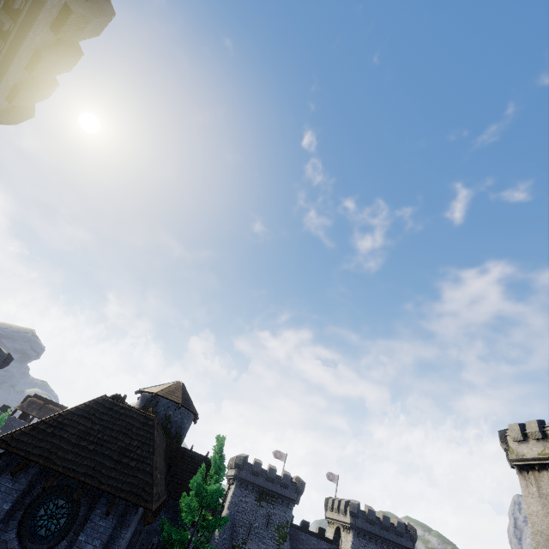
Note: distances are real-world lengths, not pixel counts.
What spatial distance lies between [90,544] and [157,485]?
12.1ft

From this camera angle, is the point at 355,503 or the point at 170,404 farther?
the point at 355,503

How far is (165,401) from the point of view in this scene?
24.4 m

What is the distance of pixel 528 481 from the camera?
30.1m

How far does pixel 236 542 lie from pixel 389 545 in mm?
24071

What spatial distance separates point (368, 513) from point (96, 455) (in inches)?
1955

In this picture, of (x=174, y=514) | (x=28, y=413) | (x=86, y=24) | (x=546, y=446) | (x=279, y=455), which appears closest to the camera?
(x=86, y=24)

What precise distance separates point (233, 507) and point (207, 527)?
3525cm

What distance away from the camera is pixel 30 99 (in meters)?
12.3

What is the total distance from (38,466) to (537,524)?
4375 centimetres

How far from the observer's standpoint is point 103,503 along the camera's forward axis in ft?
36.2

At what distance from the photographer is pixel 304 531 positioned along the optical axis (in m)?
46.4

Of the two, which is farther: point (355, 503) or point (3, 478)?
point (355, 503)

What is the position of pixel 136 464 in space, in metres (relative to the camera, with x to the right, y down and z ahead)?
(-6.17, 8.51, 12.30)

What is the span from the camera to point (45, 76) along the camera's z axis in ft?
36.7

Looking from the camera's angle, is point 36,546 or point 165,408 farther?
point 165,408

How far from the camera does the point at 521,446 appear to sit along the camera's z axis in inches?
1247

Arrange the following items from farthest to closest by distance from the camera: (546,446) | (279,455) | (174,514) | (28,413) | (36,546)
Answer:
(279,455), (28,413), (546,446), (174,514), (36,546)

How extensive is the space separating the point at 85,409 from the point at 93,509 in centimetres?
431

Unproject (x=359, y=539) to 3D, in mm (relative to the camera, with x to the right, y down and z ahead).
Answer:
(13254, 41093, 42625)

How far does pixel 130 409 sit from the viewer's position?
572 inches

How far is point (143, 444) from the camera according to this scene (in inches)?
519

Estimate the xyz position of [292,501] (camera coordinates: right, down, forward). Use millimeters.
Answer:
(2745, 35413, 42844)
